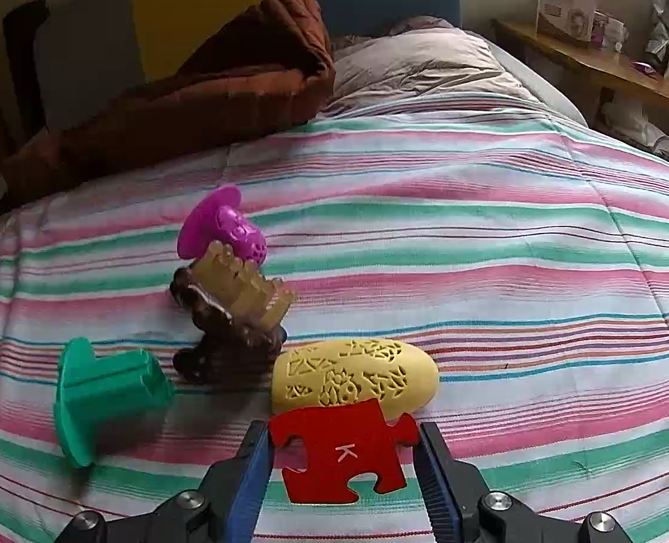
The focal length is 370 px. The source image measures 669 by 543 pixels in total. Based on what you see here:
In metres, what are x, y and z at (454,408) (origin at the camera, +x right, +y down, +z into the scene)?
(0.057, 0.063, 0.156)

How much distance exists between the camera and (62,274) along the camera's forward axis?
0.825 feet

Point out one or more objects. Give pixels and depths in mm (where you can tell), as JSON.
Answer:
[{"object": "brown blanket", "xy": [226, 91], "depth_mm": 302}, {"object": "purple spool", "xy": [223, 227], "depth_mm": 210}, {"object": "tan comb", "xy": [232, 322], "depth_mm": 148}, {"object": "cluttered wooden shelf", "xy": [613, 67]}, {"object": "green spool", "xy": [107, 394], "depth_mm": 147}, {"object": "striped bedspread", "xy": [464, 275], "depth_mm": 208}]

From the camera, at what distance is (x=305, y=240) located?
240 mm

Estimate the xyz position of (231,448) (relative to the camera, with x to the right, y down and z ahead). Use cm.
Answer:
(-5.0, 8.2, 15.3)

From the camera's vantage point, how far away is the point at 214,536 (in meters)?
0.061

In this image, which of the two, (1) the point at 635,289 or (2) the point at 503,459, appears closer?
(2) the point at 503,459

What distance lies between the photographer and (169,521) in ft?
0.198

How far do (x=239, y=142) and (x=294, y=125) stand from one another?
0.056 m

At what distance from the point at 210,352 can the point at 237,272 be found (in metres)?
0.046

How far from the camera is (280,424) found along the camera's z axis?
10.9 centimetres

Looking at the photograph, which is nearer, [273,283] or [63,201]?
[273,283]

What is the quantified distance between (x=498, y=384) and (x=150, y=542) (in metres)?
0.162

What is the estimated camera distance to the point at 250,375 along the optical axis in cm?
17.9

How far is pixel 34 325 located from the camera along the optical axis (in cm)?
21.6

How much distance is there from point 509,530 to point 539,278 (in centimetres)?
17.9

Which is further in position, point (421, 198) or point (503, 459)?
point (421, 198)

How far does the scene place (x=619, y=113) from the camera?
0.599 m
